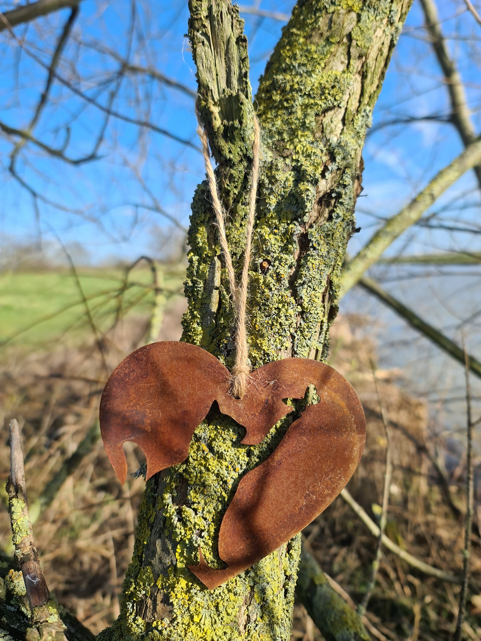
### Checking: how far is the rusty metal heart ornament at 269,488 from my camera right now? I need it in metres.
0.184 metres

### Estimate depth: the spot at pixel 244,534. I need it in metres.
0.181 metres

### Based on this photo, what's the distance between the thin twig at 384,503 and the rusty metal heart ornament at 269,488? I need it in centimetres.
18.8 centimetres

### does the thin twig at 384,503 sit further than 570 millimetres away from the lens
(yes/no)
no

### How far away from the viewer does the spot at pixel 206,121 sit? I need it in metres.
0.192 metres

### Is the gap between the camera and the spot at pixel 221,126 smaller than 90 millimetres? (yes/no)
no

